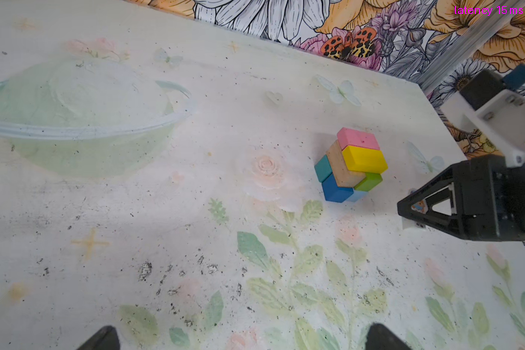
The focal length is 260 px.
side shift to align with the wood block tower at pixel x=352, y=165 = right: 5.9 in
